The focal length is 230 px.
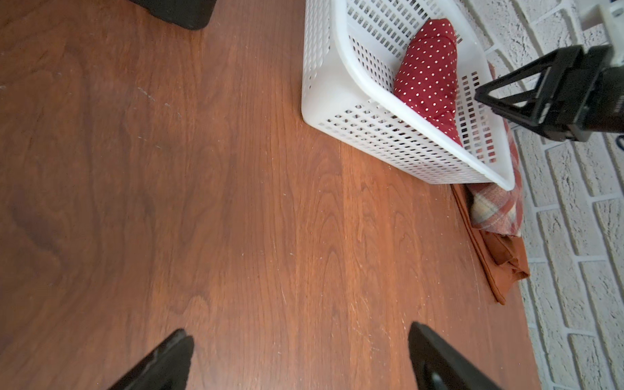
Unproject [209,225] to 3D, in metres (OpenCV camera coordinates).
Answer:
(-0.082, 0.023, 0.179)

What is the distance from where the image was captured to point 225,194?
0.192 meters

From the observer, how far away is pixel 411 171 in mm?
349

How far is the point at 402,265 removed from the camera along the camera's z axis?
1.028 feet

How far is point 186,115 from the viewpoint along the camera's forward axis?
0.620 feet

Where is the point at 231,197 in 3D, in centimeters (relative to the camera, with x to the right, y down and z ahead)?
(-7.0, 0.2, 19.5)

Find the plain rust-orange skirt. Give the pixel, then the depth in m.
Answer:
(501,263), 0.469 m

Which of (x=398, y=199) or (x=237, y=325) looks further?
(x=398, y=199)

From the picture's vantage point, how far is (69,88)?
0.148 metres

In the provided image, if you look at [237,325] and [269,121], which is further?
[269,121]

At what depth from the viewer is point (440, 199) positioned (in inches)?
16.55

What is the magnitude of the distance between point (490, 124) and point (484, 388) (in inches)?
16.16

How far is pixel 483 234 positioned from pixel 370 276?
0.350 metres

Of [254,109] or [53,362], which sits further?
[254,109]

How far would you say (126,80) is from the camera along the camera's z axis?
16.9 centimetres

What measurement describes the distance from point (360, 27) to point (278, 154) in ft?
0.856

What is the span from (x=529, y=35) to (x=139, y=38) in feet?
2.124

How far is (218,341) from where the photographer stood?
0.163 meters
